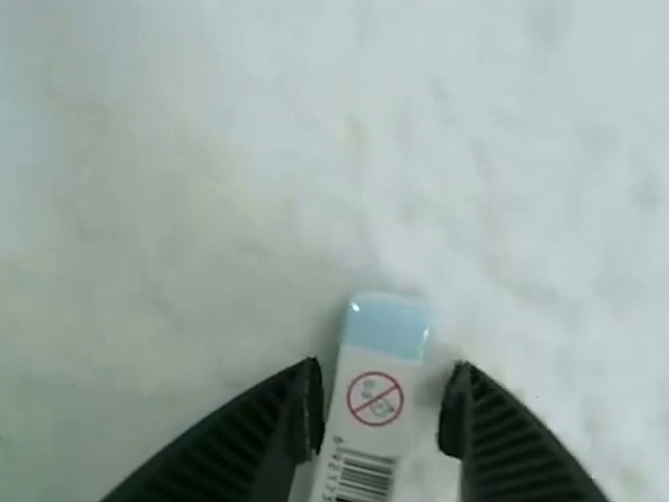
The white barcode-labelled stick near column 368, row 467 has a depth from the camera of 13.0 cm.
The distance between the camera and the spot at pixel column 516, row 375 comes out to 14.3 cm.
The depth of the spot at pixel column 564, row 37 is 13.5 cm.
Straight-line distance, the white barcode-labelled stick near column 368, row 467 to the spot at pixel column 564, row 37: 10.0 cm.
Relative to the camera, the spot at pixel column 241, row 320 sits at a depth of 15.1 cm.
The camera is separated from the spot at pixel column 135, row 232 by 15.3 cm.
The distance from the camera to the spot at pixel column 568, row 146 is 13.7 cm.
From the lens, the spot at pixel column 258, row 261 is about 15.0 cm away.
